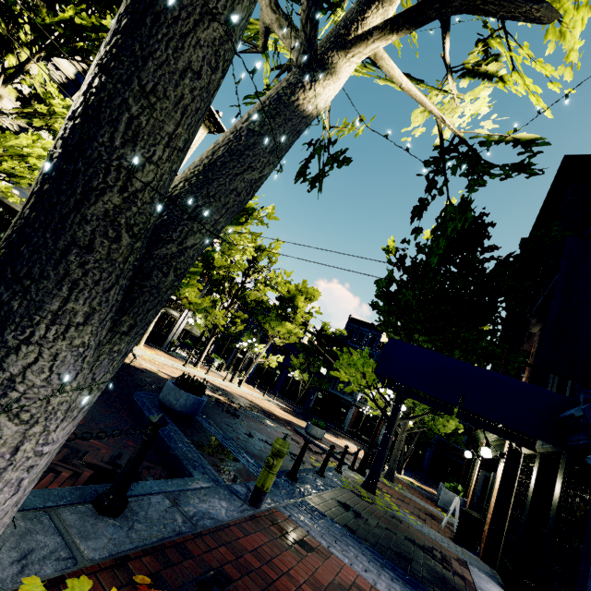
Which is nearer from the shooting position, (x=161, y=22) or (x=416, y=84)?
(x=161, y=22)

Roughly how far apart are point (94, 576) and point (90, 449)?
7.19 ft

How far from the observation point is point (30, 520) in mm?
2186

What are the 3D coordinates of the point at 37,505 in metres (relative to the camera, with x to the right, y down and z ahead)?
(-2.04, 1.66, 2.33)

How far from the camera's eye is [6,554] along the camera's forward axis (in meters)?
1.86

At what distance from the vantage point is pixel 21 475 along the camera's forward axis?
3.16 ft

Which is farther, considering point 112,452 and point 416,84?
point 416,84

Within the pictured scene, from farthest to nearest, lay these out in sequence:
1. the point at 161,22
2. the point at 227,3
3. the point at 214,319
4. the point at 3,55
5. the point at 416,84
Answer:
the point at 214,319 > the point at 3,55 > the point at 416,84 > the point at 227,3 > the point at 161,22

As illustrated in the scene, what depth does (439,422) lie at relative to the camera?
12.8 metres

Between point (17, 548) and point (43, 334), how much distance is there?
2121mm

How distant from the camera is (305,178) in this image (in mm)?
5570

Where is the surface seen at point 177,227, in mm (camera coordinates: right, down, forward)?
(-553, -319, 1388)

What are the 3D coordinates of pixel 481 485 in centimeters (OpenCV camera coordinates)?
(756, 771, 1201)

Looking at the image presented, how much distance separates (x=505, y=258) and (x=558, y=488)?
20.9 ft

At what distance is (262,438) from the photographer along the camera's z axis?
9688 millimetres

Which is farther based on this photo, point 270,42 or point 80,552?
point 270,42

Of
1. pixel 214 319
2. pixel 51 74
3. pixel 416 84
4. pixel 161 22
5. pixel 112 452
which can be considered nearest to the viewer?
pixel 161 22

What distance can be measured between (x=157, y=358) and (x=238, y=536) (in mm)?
13095

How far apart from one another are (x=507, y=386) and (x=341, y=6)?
930 centimetres

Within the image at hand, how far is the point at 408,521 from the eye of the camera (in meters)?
8.00

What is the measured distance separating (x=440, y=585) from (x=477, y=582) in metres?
1.87

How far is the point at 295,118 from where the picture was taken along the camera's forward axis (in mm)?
1885

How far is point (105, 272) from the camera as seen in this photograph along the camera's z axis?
0.99m
